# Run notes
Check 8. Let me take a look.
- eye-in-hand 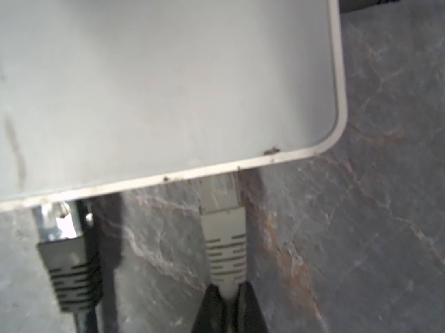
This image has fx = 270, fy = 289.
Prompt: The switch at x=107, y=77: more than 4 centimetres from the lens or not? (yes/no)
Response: Yes

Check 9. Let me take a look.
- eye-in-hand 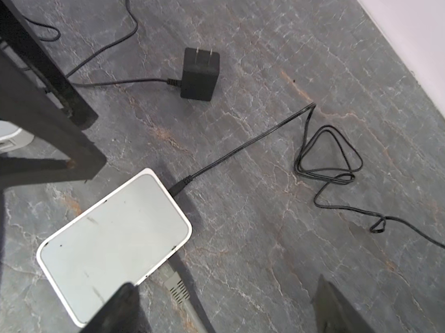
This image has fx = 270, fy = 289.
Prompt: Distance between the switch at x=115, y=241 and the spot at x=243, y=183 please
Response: About 12.9 centimetres

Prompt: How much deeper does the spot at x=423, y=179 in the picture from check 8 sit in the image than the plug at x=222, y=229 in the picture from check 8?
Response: About 2.4 centimetres

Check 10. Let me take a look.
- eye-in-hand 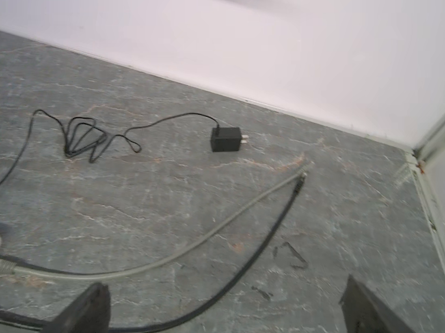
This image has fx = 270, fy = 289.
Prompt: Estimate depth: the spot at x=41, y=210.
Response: About 36.7 centimetres

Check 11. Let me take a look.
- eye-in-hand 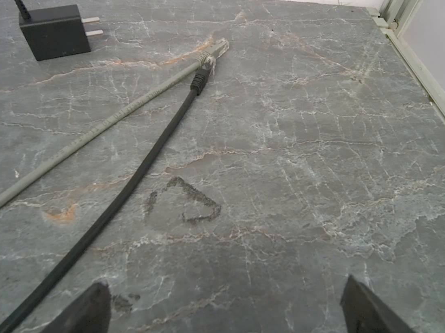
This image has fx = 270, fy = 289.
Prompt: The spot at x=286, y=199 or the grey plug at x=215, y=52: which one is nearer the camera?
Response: The spot at x=286, y=199

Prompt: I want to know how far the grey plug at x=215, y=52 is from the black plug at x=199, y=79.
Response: About 5.5 centimetres

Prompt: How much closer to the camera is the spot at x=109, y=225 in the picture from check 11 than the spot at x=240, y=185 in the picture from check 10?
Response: 27.1 centimetres

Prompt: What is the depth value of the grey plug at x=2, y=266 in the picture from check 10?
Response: About 31.0 centimetres

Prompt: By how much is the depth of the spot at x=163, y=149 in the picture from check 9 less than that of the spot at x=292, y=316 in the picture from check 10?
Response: 6.5 centimetres

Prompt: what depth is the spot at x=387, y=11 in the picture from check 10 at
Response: About 43.6 centimetres

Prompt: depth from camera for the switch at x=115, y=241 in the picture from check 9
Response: About 22.6 centimetres

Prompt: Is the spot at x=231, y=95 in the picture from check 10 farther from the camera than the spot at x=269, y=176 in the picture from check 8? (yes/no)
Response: Yes

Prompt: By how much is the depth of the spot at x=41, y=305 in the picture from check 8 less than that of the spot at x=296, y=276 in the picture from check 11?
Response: 7.1 centimetres

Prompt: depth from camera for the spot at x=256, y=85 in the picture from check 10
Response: About 57.6 centimetres

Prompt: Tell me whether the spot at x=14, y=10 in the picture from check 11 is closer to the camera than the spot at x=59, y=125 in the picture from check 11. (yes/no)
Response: No

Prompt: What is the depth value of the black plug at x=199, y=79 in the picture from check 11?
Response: About 24.4 centimetres

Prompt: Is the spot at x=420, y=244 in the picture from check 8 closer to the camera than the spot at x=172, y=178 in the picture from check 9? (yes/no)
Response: Yes

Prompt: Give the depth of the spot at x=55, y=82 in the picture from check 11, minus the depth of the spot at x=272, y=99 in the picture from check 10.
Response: -35.1 centimetres

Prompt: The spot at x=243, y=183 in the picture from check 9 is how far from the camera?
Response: About 28.4 centimetres

